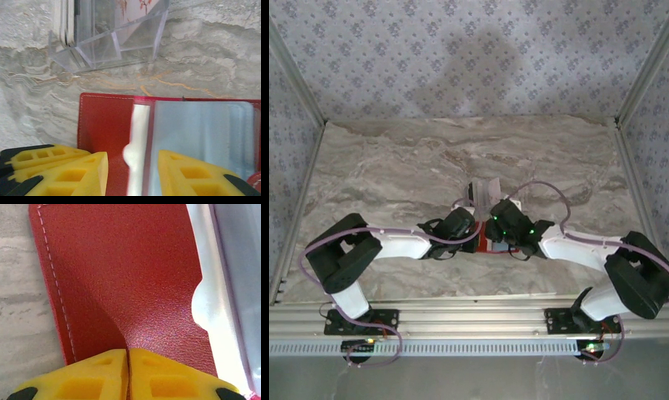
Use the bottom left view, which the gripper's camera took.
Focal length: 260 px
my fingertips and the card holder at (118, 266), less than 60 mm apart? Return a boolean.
True
